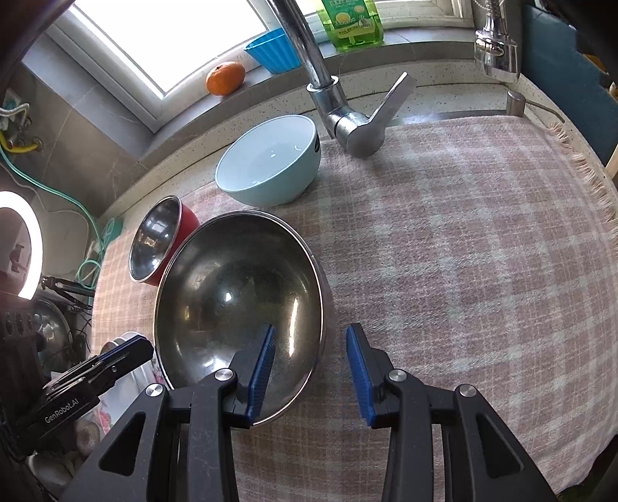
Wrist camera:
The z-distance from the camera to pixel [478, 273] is 15 cm.
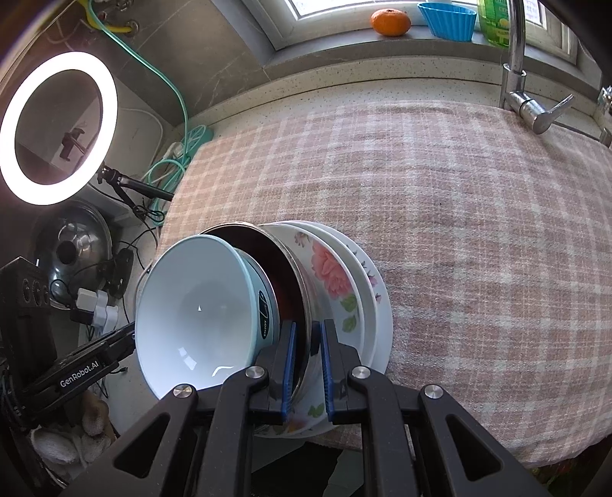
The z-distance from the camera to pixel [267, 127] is 35 cm.
